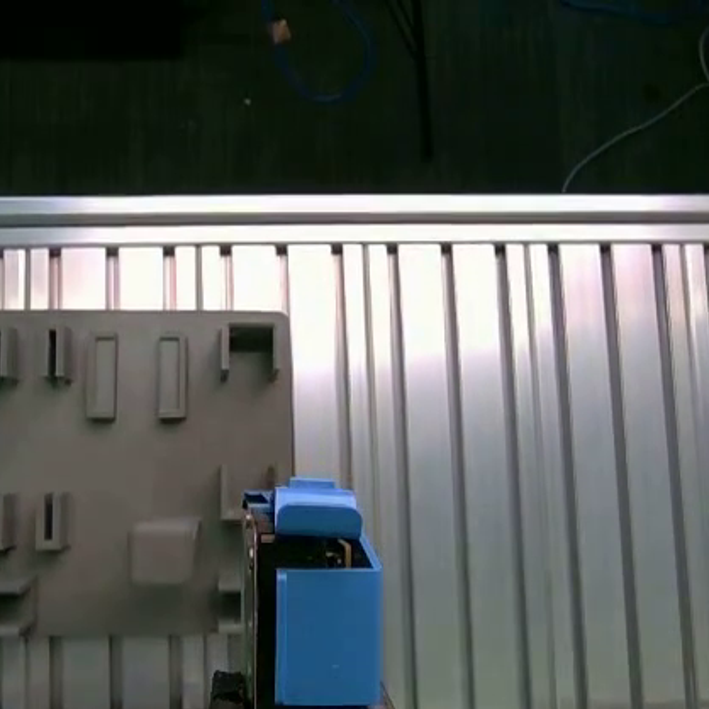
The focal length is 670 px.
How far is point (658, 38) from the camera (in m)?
1.364
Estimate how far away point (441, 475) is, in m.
0.468
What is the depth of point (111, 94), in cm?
128.2
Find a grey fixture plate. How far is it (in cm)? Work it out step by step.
Location: (131, 423)
Edge pixels: (134, 632), (136, 312)
Size in the image = √((136 − 134)² + (632 − 312)²) = 320 px
Real size ≈ 21.3 cm
Depth = focal length × real size ÷ size in the image = 670 × 21.3 ÷ 320 = 44.6 cm
